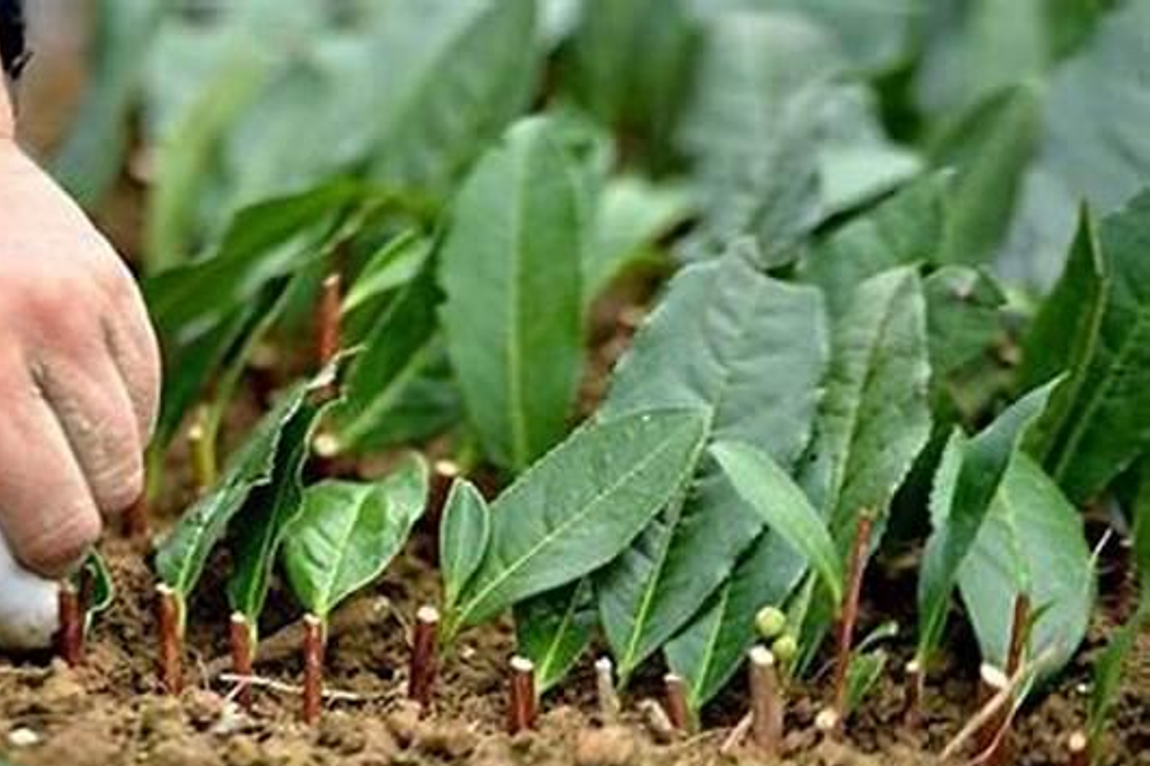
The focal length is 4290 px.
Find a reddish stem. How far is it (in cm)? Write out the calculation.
Position in the image: (849, 617)
Edge pixels: (836, 728), (864, 513)
Size in the image = √((864 - 836)² + (728 - 513)²) = 217 px
Actual size ≈ 4.6 cm
Depth = focal length · actual size / size in the image = 4290 · 4.6 / 217 = 90.9 cm
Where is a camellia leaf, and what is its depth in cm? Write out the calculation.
Position in the image: (745, 400)
Edge pixels: (628, 678), (758, 274)
Size in the image = √((758 - 628)² + (678 - 274)²) = 424 px
Actual size ≈ 9.4 cm
Depth = focal length · actual size / size in the image = 4290 · 9.4 / 424 = 95.1 cm
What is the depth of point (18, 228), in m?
0.889
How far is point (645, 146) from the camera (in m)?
1.233
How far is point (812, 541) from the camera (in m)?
0.908
